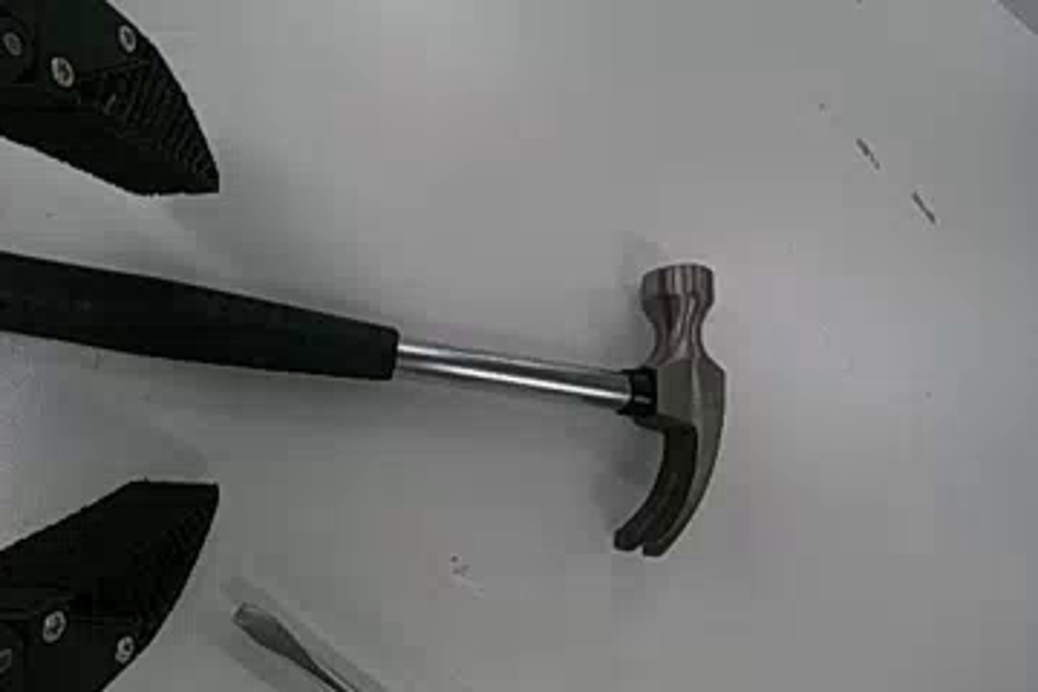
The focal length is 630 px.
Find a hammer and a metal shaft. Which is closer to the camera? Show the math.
Hammer: pixel (131, 312), depth ≈ 17.0 cm
Metal shaft: pixel (431, 361), depth ≈ 19.4 cm
Depths: 17.0 < 19.4
Answer: hammer
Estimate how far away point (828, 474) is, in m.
0.24
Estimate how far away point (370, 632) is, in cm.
18.7
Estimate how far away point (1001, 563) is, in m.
0.26
